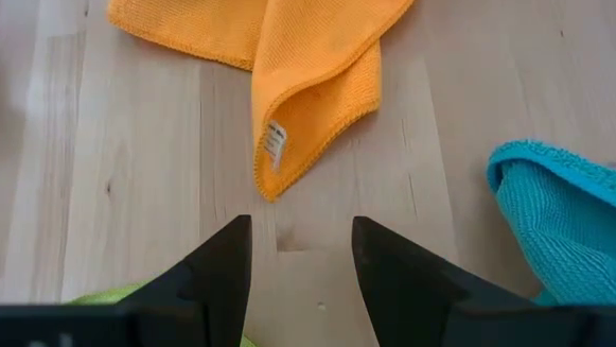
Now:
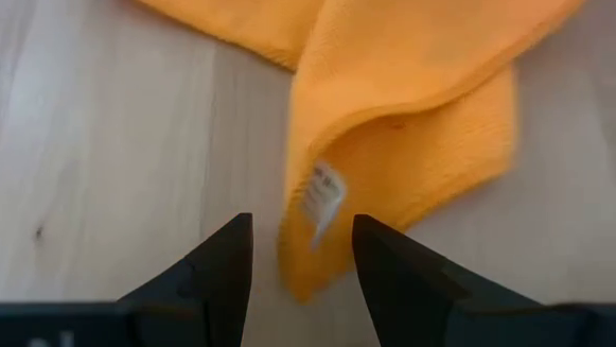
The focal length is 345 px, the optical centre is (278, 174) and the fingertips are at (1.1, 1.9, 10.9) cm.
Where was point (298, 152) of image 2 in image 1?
[259, 118]
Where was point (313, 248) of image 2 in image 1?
[274, 171]
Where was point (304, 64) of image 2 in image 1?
[257, 63]
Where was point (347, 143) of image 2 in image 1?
[286, 108]
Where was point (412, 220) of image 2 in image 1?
[324, 146]
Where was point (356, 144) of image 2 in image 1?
[291, 108]
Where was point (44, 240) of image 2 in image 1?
[112, 194]
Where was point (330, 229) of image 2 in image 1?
[282, 158]
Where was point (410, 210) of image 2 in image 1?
[323, 141]
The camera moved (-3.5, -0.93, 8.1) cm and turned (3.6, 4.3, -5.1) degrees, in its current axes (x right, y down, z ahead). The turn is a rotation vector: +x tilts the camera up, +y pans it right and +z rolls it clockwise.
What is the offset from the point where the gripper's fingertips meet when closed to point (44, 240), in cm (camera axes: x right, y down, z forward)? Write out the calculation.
In image 1: (112, 194)
Lens distortion: small
Corrected for the turn = (112, 194) rotated by (-3.6, -4.3, 5.1) degrees = (76, 200)
Shift in y = 200 - 240 = -40 px
Pixels from centre = 200 - 174 = 26 px
Depth = (focal length * move down - pixels from centre * move ahead) / shift = (345 * (-0.93) - 26 * 8.1) / (-40) = (-320.85 - 210.6) / (-40) = -531.45 / (-40) = 13.3 cm
Right of the camera ≈ -9.2 cm
Down from the camera ≈ 2.6 cm
From the fingertips = (right, down, depth) - fingertips = (-9.2, 2.6, 13.3) - (1.1, 1.9, 10.9) = (-10.3, 0.7, 2.4) cm
Is that point where the fingertips would close? no
